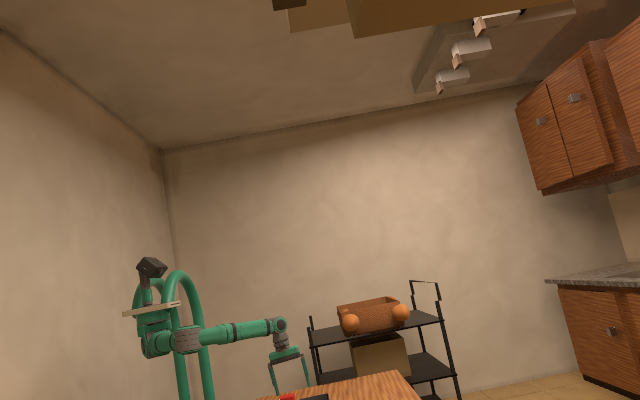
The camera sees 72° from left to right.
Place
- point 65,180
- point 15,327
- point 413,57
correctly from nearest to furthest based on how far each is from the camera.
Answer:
point 15,327 → point 65,180 → point 413,57

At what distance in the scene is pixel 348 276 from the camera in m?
4.450

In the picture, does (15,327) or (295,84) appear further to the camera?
(295,84)

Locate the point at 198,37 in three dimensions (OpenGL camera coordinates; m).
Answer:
(-0.767, 1.026, -2.764)

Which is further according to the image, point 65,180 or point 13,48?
point 65,180

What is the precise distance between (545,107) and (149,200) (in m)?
3.663

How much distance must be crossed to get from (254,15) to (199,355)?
203.8cm

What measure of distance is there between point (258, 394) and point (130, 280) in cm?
178.9

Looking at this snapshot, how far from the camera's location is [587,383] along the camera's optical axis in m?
3.907

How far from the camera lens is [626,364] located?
10.897ft

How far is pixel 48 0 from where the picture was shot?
219.9cm

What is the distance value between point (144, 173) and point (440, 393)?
353.6 centimetres

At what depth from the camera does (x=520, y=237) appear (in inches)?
178.19

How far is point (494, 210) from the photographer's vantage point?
14.998 ft

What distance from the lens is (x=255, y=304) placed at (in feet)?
14.432

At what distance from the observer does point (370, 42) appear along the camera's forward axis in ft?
10.675

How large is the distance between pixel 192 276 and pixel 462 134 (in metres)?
3.202

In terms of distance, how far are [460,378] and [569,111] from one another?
2.656 metres

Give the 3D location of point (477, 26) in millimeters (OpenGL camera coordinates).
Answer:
(984, 1084, -2733)

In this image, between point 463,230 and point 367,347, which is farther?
point 463,230

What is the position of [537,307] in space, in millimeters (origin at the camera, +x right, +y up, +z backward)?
(2192, -1083, -4410)

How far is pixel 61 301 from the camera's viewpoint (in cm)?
240.3

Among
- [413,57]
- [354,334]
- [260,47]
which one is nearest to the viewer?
[260,47]
